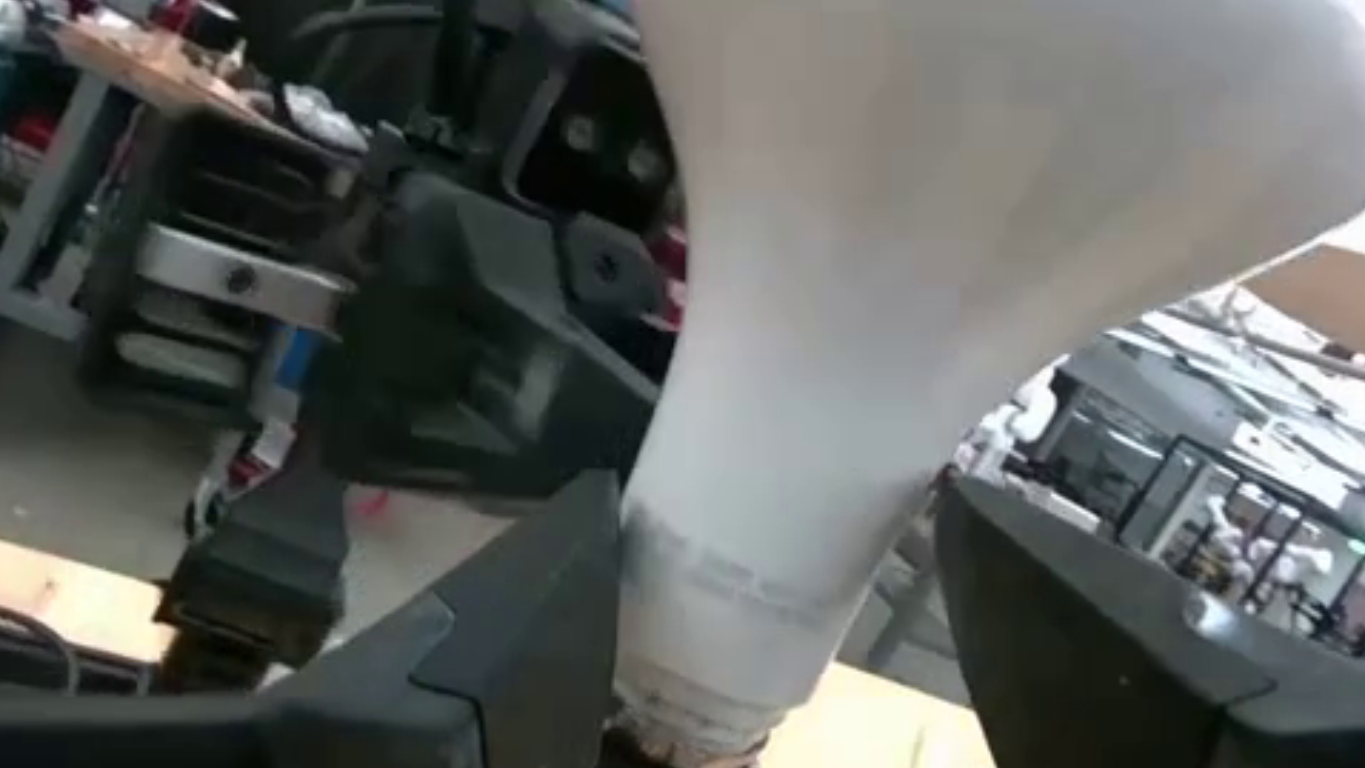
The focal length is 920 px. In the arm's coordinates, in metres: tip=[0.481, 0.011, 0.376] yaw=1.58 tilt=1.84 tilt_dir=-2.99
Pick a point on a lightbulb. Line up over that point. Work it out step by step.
Lightbulb: pixel (1032, 84)
Going straight down, the gripper lands at: (652, 747)
Gap right in the picture ≈ -0.002 m
Gap up in the picture ≈ -0.024 m (measured in the arm's xy plane; from this camera angle, the point appears above the landing spot)
Picture right, in the arm's axes = (cos(yaw), sin(yaw)) = (cos(1.58), sin(1.58)) = (-0.009, 1.000)
Picture up, in the arm's axes = (-sin(yaw), cos(yaw)) = (-1.000, -0.009)
Move = gap right × picture right + gap up × picture up = -0.002 × (-0.009, 1.000) + (-0.024) × (-1.000, -0.009) = (0.024, -0.002) m
Goal = tip + move = (0.481, 0.011) + (0.024, -0.002) = (0.505, 0.009) m
Distance to move = √(0.024² + (-0.002)²) = 0.024 m
Lined up before moving (within 0.02 m)? 0.024 ≥ 0.02, so no
